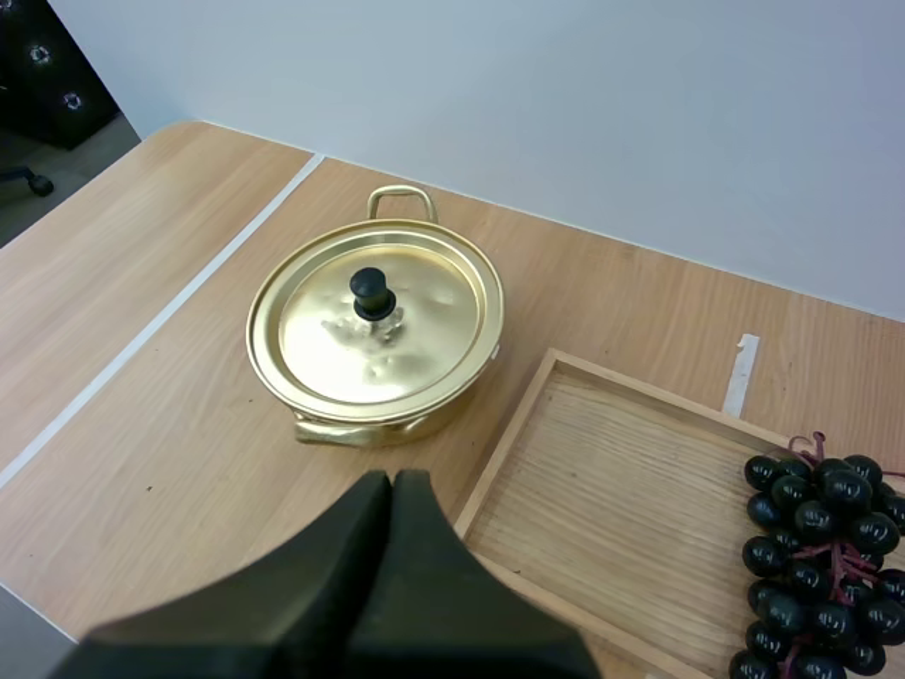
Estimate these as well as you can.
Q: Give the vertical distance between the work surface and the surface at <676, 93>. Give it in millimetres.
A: Approx. 142 mm.
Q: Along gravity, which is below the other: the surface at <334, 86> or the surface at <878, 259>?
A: The surface at <878, 259>.
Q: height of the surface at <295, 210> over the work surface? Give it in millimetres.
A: Approx. 0 mm.
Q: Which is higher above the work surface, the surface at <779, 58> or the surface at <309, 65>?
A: The surface at <779, 58>.
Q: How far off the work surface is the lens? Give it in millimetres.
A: Approx. 350 mm.
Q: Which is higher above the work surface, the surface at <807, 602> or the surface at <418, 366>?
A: The surface at <418, 366>.
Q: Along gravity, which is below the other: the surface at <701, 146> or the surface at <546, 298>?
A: The surface at <546, 298>.
